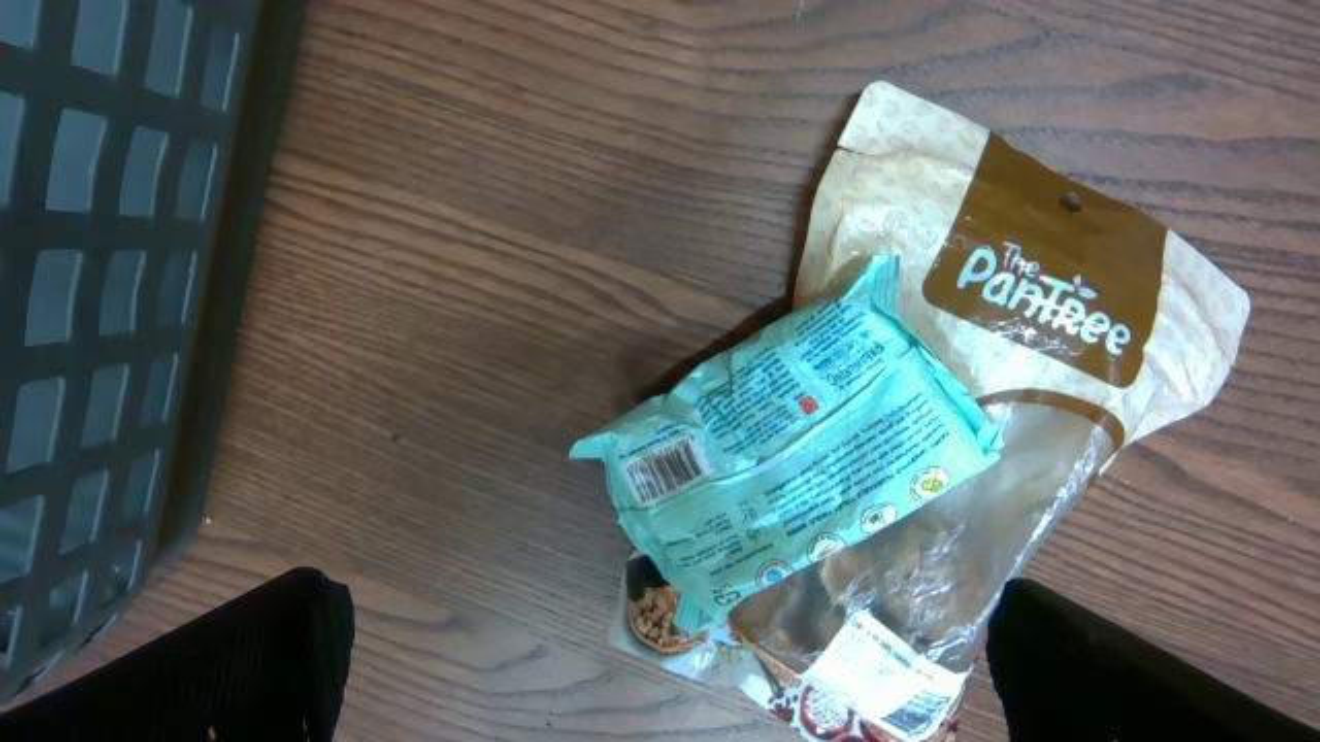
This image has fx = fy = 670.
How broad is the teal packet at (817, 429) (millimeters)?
73
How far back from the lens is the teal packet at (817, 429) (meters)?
0.21
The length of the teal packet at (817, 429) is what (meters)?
0.11
